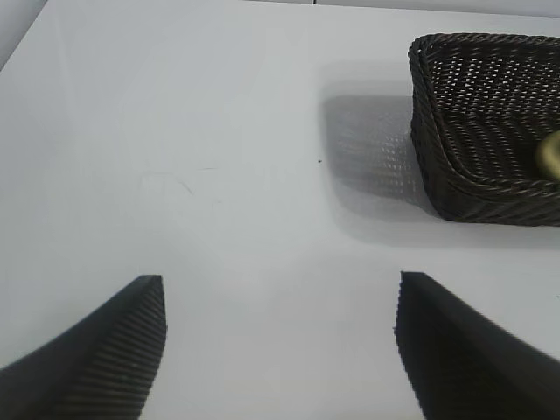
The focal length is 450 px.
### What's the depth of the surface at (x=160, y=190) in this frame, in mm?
about 435 mm

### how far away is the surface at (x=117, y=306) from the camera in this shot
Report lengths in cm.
about 9.6 cm

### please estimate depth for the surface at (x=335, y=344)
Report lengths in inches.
about 14.0 in

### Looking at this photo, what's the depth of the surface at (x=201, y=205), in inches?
about 16.8 in

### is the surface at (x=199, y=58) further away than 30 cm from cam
yes

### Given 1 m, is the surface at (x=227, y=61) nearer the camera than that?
yes

